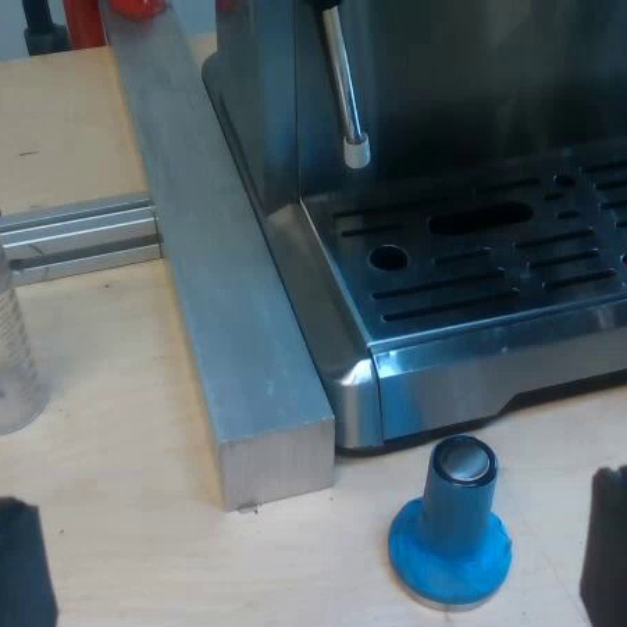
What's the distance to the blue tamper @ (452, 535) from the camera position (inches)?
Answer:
roughly 12.8 in
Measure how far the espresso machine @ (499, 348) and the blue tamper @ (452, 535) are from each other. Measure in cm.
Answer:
roughly 9.2 cm
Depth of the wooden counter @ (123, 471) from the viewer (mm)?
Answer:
roughly 392 mm
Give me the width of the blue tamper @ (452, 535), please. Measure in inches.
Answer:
roughly 1.7 in
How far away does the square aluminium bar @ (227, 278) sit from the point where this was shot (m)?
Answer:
roughly 0.405 m
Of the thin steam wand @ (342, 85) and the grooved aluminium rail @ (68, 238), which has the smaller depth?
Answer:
the thin steam wand
